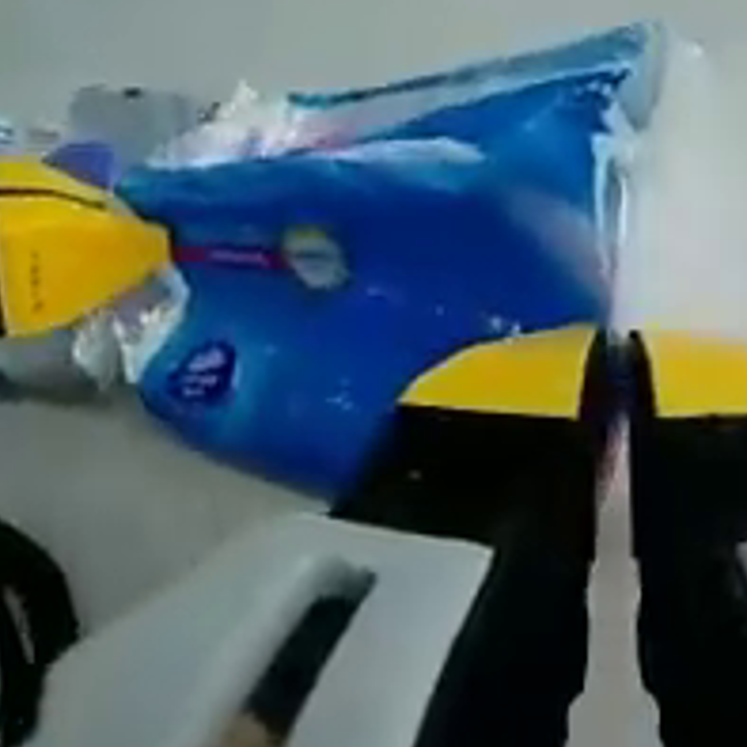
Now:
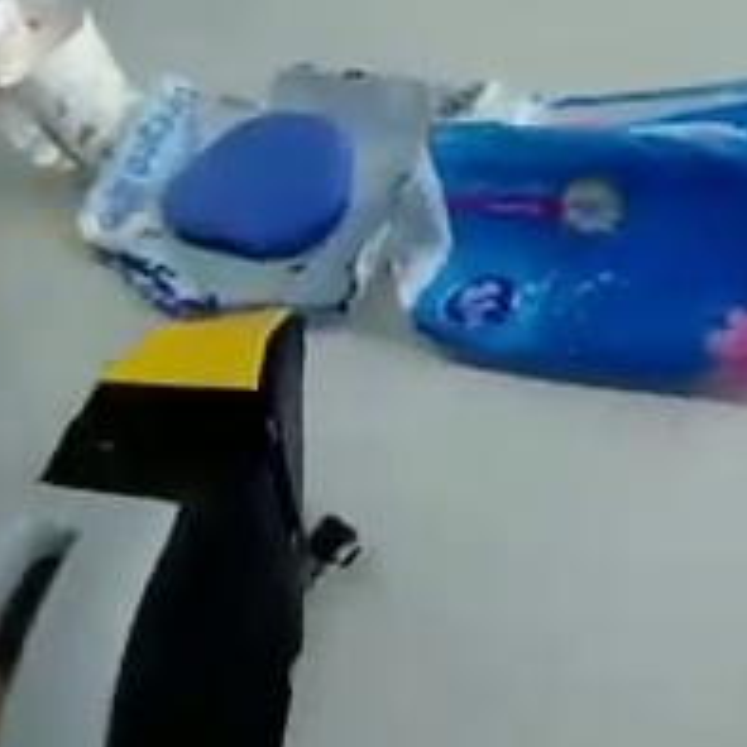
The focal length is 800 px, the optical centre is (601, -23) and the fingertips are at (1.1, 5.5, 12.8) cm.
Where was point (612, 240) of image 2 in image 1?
[341, 293]
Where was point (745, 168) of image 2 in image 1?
[460, 200]
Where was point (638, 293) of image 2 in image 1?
[366, 354]
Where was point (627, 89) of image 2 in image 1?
[405, 75]
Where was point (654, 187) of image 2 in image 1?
[369, 229]
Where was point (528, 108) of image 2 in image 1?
[284, 114]
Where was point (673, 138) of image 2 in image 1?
[384, 165]
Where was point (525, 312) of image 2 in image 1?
[245, 387]
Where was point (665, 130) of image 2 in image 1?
[383, 152]
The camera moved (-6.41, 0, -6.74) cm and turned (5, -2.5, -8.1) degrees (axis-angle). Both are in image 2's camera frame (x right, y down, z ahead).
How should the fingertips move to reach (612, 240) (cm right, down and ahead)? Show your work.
In image 1: (341, 293)
Lens distortion: too large to triangulate
Estimated depth ≈ 21.8 cm
Right of the camera ≈ 0.3 cm
Down from the camera ≈ 7.5 cm
Offset = (right, down, depth) − fingertips = (0.3, 7.5, 21.8) − (1.1, 5.5, 12.8) = (-0.8, 2.0, 9.0) cm
Is that point where the fingertips would close? no
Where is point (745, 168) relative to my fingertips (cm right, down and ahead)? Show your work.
In image 1: (460, 200)
Lens distortion: small
With the camera's turn undone = (460, 200) rotated by (-5, 2.5, 8.1) degrees = (457, 255)
Shift in x = 457 − 745 = -288 px
Pixels from centre = 457 − 601 = -144 px
Depth = (focal length × move right − pixels from centre × move ahead) / shift = (800 × (-6.41) − (-144) × (-6.74)) / (-288) = (-5128 − 970.56) / (-288) = -6098.56 / (-288) = 21.2 cm
Right of the camera ≈ 3.9 cm
Down from the camera ≈ 5.2 cm
Offset = (right, down, depth) − fingertips = (3.9, 5.2, 21.2) − (1.1, 5.5, 12.8) = (2.8, -0.3, 8.4) cm
Is that point where the fingertips would close? no
